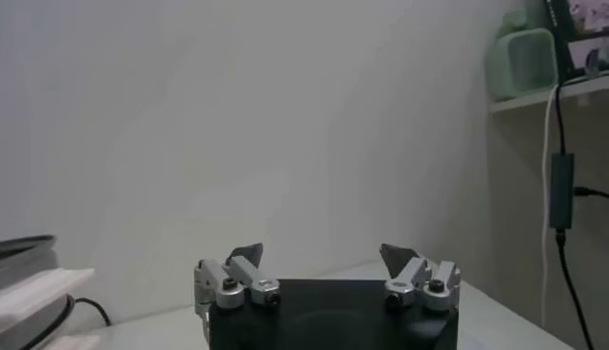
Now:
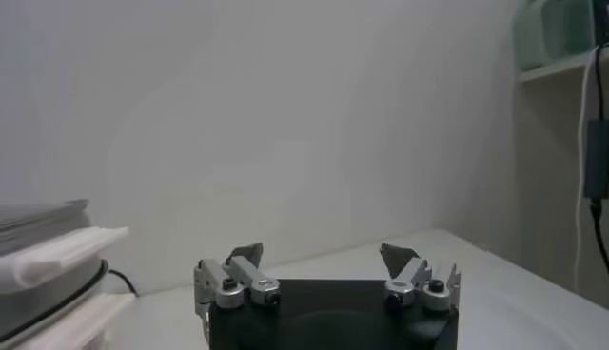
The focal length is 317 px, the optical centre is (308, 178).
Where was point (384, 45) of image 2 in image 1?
[362, 75]
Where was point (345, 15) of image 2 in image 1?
[324, 46]
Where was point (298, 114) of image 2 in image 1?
[277, 141]
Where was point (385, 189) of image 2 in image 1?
[363, 215]
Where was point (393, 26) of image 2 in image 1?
[370, 57]
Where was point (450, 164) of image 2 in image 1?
[426, 190]
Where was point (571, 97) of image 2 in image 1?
[539, 127]
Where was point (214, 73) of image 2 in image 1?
[194, 100]
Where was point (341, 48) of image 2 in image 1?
[320, 78]
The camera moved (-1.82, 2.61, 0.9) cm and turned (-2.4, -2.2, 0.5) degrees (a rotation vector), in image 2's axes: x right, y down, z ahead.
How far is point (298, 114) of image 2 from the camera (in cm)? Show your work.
Match in image 1: (277, 141)
Lens distortion: small
Without the rotation = (277, 141) rotated by (2.4, 2.2, -0.5) degrees = (289, 128)
Shift in y = 128 - 114 = 14 px
Pixels from centre = 128 - 178 = -50 px
Depth = (focal length · move down - pixels from centre · move ahead) / shift = (317 · 2.61 - (-50) · 0.9) / 14 = (827.37 - (-45)) / 14 = 872.37 / 14 = 62.3 cm
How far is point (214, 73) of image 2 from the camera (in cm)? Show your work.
Match in image 1: (194, 100)
Lens distortion: small
Without the rotation = (194, 100) rotated by (2.4, 2.2, -0.5) degrees = (206, 88)
Shift in y = 88 - 73 = 15 px
Pixels from centre = 88 - 178 = -90 px
Depth = (focal length · move down - pixels from centre · move ahead) / shift = (317 · 2.61 - (-90) · 0.9) / 15 = (827.37 - (-81)) / 15 = 908.37 / 15 = 60.6 cm
